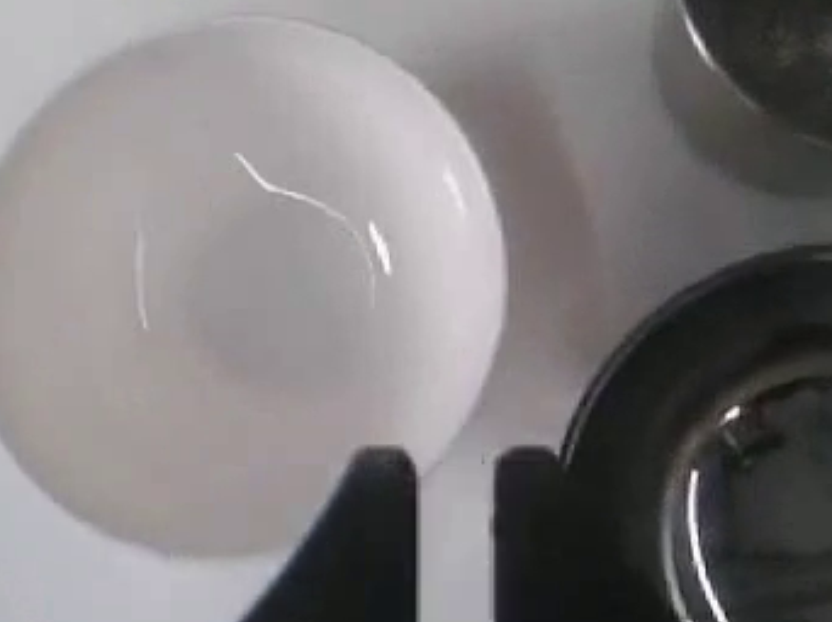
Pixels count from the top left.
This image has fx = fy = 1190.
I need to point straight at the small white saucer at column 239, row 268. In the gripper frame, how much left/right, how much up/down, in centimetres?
The gripper should go 5.2 centimetres to the left and 4.7 centimetres down.
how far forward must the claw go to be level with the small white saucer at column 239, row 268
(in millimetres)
It's 179 millimetres.
